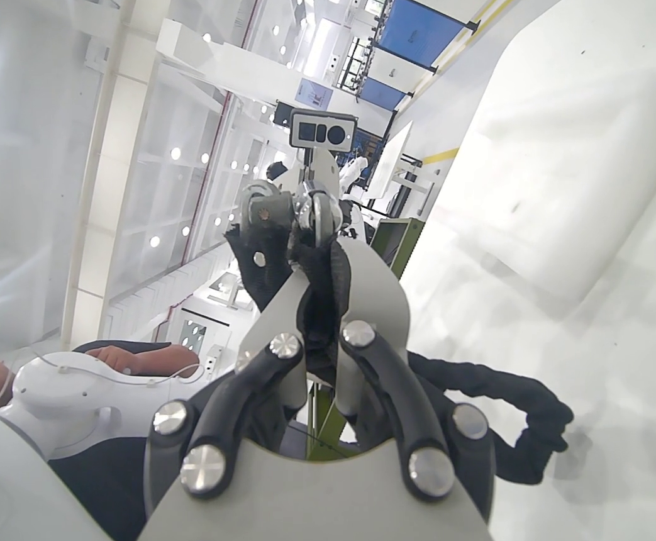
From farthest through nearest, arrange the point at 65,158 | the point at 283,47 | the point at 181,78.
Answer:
the point at 283,47, the point at 181,78, the point at 65,158

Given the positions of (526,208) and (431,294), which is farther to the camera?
(431,294)

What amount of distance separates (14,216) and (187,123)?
99.27 inches

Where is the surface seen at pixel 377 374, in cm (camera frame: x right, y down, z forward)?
(1.3, 2.7, 7.8)

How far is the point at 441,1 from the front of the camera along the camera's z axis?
2888 mm

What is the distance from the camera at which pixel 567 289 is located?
21.9 centimetres

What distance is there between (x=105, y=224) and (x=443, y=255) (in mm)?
3762

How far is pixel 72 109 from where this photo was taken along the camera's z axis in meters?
2.794

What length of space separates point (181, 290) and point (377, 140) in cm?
399.3

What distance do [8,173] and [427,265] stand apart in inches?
142.78

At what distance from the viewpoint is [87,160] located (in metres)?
2.868

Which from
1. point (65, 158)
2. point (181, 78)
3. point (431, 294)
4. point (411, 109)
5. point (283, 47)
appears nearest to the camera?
point (431, 294)

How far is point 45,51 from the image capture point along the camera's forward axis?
2.342 meters

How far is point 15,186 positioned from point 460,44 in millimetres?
4751

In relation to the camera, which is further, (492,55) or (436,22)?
(436,22)

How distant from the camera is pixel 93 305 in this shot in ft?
10.889

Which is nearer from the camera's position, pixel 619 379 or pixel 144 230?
pixel 619 379

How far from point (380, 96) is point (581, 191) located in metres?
5.341

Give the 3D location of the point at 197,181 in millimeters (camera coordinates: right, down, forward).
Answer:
(-2223, -1514, 5037)

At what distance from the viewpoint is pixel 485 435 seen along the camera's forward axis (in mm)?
68

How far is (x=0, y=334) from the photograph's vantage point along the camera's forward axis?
9.160ft

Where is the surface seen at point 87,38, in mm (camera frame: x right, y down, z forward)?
(-2342, -2263, 2663)

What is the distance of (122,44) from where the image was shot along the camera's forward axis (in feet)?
9.225
